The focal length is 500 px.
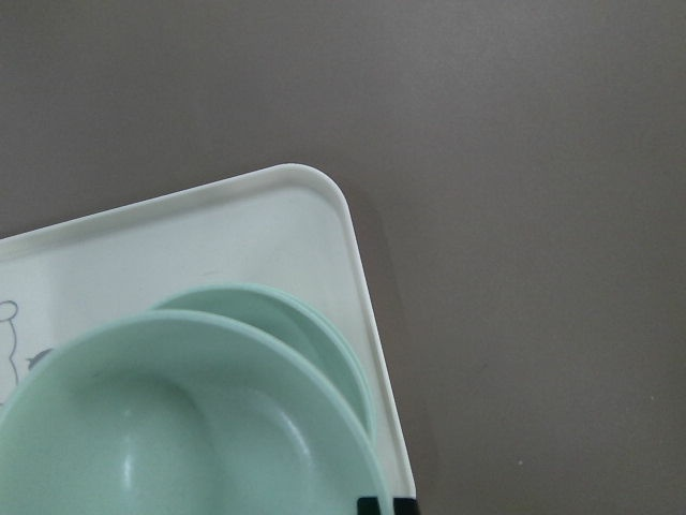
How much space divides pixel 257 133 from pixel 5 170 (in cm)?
16.8

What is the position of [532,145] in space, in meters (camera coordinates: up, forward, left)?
(0.063, 0.281, -0.106)

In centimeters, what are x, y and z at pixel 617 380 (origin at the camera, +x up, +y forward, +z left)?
(-6.8, 26.9, -14.9)

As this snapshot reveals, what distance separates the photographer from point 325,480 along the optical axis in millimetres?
210

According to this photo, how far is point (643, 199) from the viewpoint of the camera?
0.894ft

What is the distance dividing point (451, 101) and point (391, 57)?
0.044 meters

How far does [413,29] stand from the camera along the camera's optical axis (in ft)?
0.960

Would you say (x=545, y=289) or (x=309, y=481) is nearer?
(x=309, y=481)

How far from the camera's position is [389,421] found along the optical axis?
0.276 m

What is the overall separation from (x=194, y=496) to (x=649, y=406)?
235 millimetres

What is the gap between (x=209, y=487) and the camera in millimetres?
213

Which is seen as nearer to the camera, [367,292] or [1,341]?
[367,292]

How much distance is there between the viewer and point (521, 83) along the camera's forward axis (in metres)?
0.284

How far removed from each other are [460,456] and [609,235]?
0.484 ft

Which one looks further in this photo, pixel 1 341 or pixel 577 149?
pixel 1 341

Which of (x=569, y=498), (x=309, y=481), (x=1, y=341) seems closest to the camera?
(x=309, y=481)

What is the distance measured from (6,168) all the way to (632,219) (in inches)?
14.99

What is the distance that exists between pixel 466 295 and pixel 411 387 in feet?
0.200

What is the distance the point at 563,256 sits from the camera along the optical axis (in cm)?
27.6

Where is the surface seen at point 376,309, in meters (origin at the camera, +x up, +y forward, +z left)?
(-0.031, 0.286, -0.019)

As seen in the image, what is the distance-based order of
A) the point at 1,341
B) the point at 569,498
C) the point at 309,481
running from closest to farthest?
the point at 309,481 < the point at 569,498 < the point at 1,341

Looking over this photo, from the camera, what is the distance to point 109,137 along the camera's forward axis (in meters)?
0.311

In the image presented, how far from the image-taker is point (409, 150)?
0.289 m
